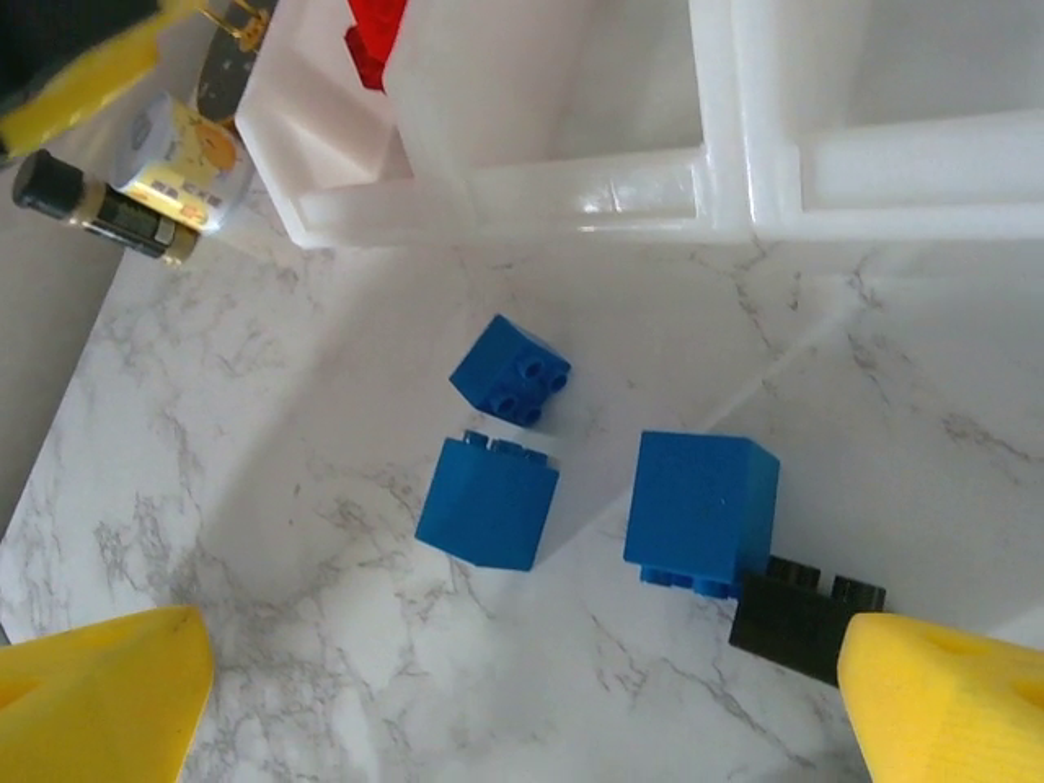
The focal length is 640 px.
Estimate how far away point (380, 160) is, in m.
0.36
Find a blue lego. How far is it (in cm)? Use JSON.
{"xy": [705, 488], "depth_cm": 17.3}
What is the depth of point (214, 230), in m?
0.47
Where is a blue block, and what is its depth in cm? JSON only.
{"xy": [513, 371], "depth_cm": 22.7}
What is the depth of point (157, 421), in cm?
43.7
